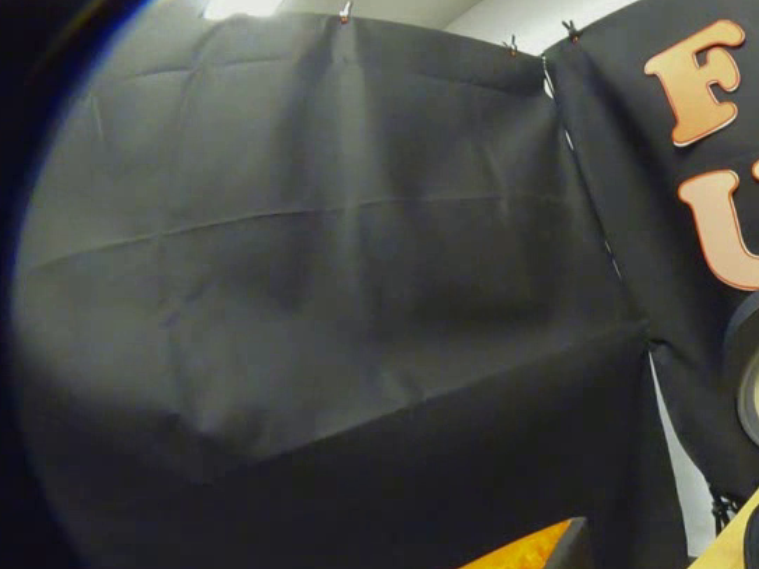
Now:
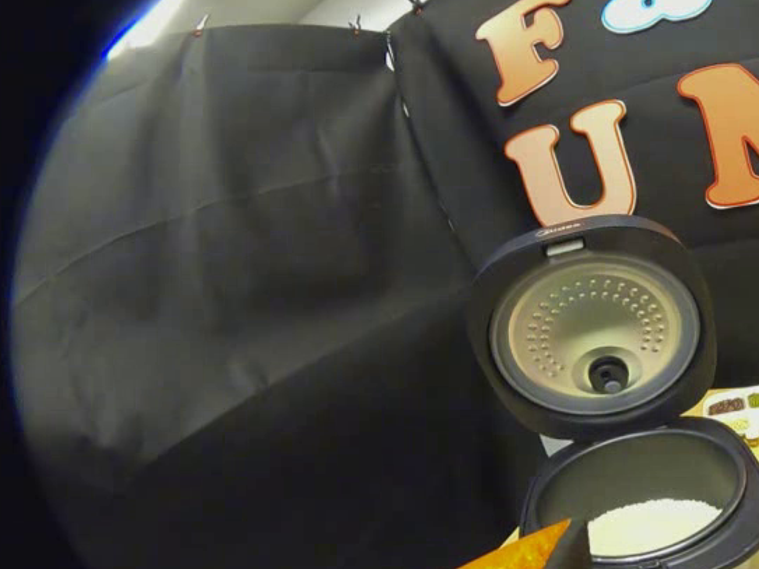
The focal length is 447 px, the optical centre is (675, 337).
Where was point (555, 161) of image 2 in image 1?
[733, 208]
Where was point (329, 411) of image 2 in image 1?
[477, 436]
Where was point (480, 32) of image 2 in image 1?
[648, 67]
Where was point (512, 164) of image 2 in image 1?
[685, 207]
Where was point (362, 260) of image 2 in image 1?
[529, 287]
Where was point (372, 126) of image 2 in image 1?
[538, 152]
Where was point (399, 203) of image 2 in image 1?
[566, 234]
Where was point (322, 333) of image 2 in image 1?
[481, 355]
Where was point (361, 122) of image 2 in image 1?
[527, 148]
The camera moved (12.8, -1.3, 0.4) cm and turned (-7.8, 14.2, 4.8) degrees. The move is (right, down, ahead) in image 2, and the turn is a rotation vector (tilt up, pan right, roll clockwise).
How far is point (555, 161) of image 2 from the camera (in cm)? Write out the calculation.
Match in image 1: (733, 208)
Lens distortion: too large to triangulate
Estimated depth ≈ 84.5 cm
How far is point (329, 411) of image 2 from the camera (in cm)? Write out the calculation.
Match in image 1: (477, 436)
Lens distortion: too large to triangulate
Estimated depth ≈ 61.5 cm
